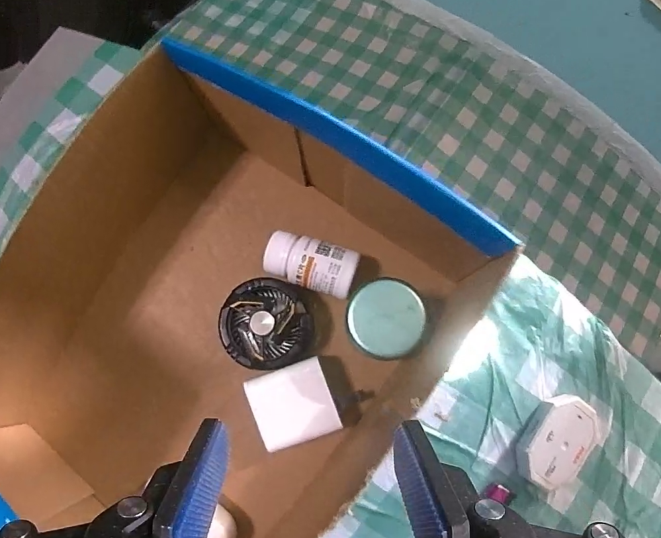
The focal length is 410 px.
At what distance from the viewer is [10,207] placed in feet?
1.01

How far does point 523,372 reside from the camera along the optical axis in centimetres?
26.2

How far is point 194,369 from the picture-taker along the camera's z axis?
27.1 cm

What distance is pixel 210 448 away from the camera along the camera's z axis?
0.304 feet

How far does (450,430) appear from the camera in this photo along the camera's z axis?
0.26 meters

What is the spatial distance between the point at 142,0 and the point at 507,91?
951mm

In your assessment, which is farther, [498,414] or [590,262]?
[590,262]

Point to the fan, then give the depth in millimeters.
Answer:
(266, 330), 245 millimeters

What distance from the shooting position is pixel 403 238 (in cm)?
25.9

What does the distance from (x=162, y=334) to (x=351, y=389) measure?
0.14m

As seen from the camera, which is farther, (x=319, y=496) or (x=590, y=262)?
(x=590, y=262)

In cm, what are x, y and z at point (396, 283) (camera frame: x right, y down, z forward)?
(3.4, 0.7, 21.3)

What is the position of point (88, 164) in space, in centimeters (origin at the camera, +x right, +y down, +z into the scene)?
(-14.4, -6.8, 21.1)

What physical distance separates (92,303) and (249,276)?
13.2cm

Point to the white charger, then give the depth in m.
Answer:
[294, 415], 0.235 m

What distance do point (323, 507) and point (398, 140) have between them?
58.8 centimetres

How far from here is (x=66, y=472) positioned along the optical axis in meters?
0.25

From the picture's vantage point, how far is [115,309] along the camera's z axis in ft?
0.93

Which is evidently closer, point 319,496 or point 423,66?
point 319,496
